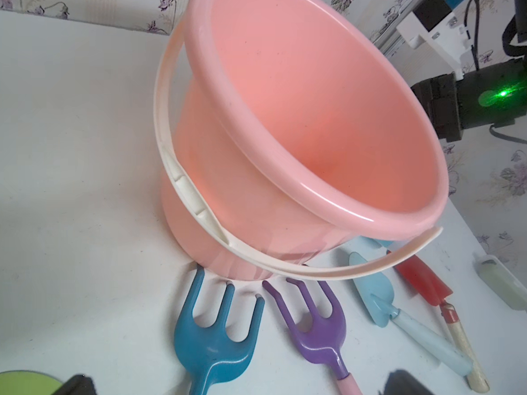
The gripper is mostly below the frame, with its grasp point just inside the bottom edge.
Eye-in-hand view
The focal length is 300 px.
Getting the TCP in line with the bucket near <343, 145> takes one hundred six millimetres to the right and eight millimetres up.
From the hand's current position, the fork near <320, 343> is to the right.
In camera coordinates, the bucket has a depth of three hundred twelve millimetres.
